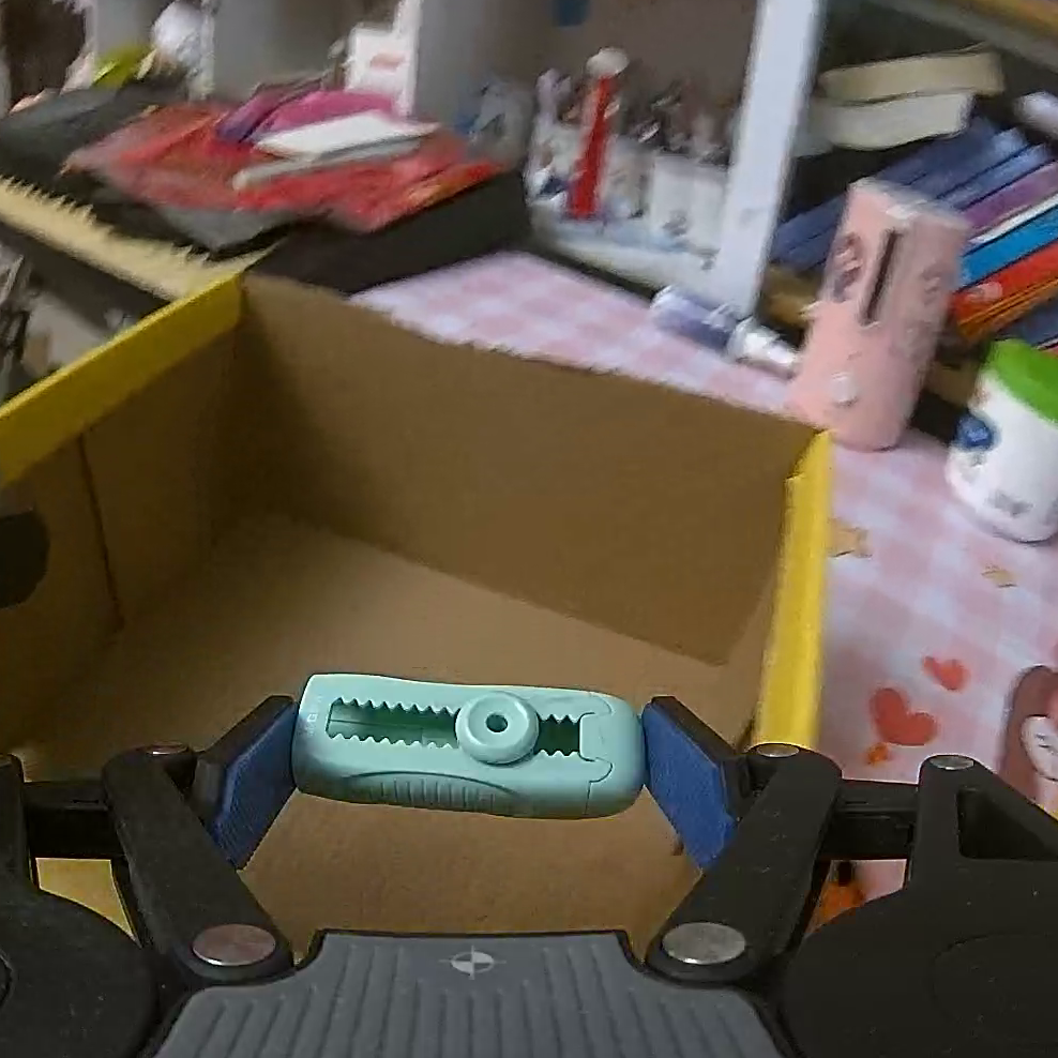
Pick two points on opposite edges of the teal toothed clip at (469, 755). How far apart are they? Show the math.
True size ≈ 2.2 cm
Edge pixels: (465, 812), (474, 686)
Size in pixels = √((474 - 465)² + (812 - 686)²) = 126 px
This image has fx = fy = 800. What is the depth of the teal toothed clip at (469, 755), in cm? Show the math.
Distance from the camera = focal length × true size / size in pixels = 800 × 2.2 / 126 = 14.0 cm
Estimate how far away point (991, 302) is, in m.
0.51
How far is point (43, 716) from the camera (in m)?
0.27
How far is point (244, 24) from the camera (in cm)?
94.8
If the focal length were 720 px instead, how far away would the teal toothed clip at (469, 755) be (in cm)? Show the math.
Distance from the camera = focal length × true size / size in pixels = 720 × 2.2 / 126 = 12.6 cm
